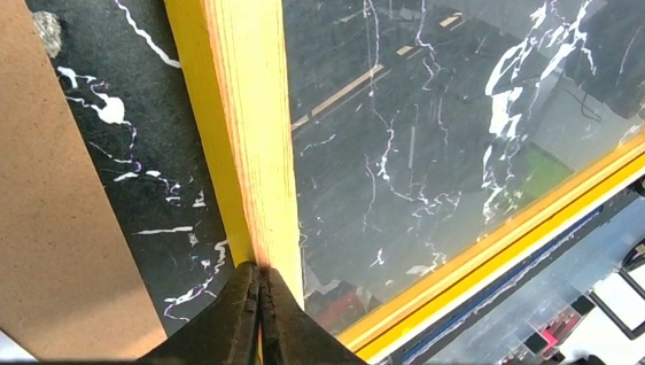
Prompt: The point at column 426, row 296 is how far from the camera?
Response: roughly 30 cm

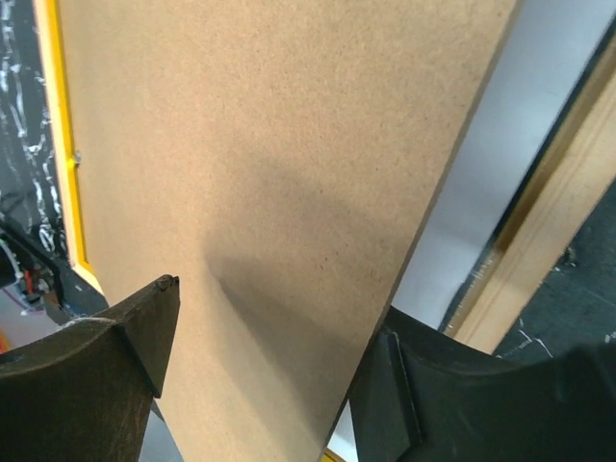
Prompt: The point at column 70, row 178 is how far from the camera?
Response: roughly 33 cm

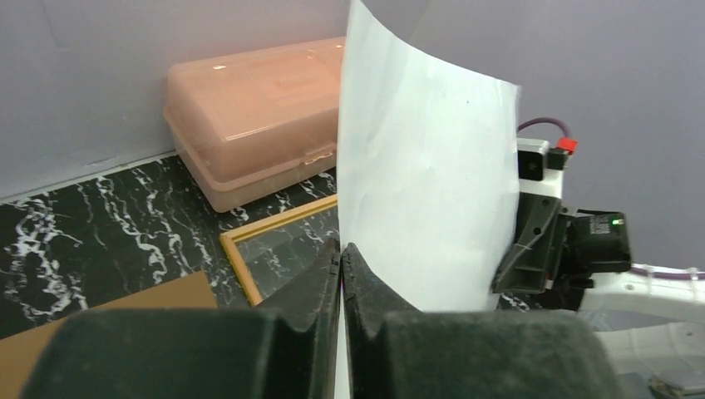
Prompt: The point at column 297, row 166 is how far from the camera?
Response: roughly 69 cm

